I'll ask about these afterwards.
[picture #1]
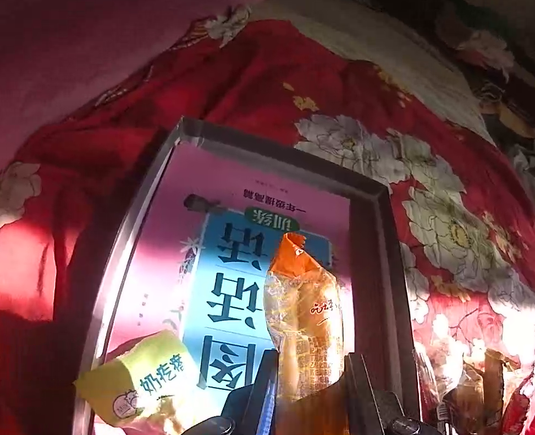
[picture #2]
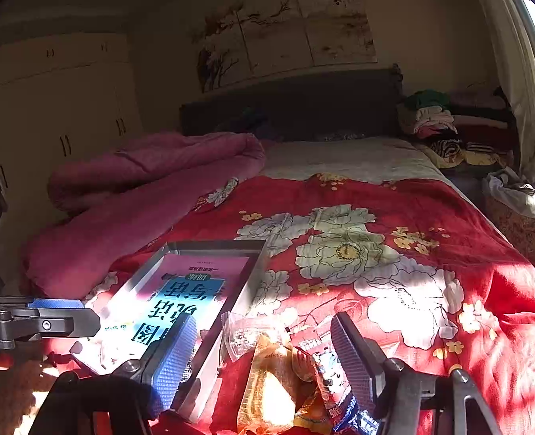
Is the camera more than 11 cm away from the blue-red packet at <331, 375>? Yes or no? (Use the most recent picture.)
yes
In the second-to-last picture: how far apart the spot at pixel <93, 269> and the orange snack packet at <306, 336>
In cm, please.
Approximately 18.3 cm.
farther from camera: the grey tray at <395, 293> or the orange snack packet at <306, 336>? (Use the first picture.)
I'd go with the grey tray.
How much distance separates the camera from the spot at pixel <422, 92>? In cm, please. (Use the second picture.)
It's roughly 133.5 cm from the lens.
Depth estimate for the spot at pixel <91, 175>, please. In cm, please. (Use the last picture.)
Depth: 73.7 cm.
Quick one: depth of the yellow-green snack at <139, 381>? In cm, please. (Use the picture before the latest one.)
The yellow-green snack at <139, 381> sits about 16.3 cm away.
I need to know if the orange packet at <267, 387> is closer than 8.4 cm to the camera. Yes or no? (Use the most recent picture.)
no
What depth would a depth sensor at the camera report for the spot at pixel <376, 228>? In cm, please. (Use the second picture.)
It's 42.0 cm away.
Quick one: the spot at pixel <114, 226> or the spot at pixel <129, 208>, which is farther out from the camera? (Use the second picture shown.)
The spot at pixel <129, 208> lies farther out.
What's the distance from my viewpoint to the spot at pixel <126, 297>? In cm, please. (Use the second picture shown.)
The camera is 35.3 cm from the spot at pixel <126, 297>.
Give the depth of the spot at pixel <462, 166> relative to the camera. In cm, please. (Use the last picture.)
Maybe 114.0 cm.
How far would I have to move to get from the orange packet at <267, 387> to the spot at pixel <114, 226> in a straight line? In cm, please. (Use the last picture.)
Somewhere around 52.4 cm.
